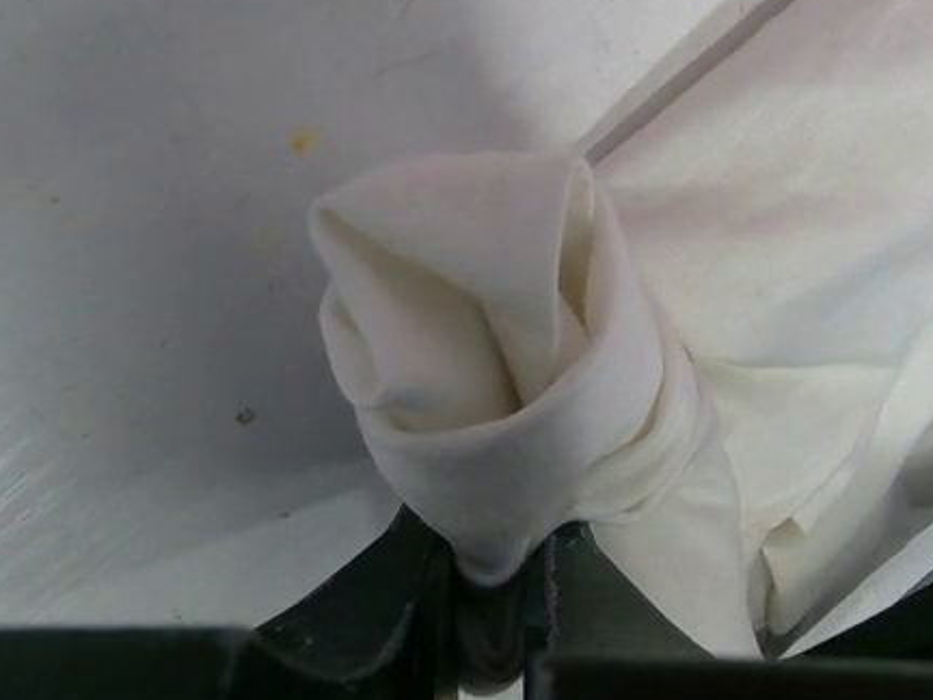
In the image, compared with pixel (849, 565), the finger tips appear higher.
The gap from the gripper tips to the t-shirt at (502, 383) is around 3.8 cm.
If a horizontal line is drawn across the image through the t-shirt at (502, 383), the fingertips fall below it.
